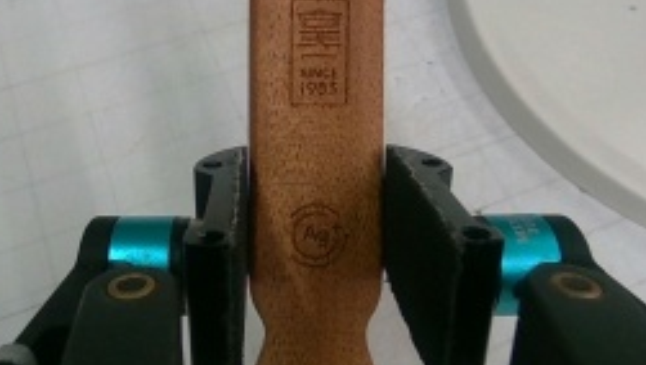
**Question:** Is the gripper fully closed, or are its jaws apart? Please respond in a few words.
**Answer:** Its jaws are apart.

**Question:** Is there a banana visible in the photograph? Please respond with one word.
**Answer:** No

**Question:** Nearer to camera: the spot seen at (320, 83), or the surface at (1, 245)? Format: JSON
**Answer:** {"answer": "spot seen at (320, 83)"}

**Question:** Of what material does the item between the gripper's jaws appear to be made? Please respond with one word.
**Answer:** Wood

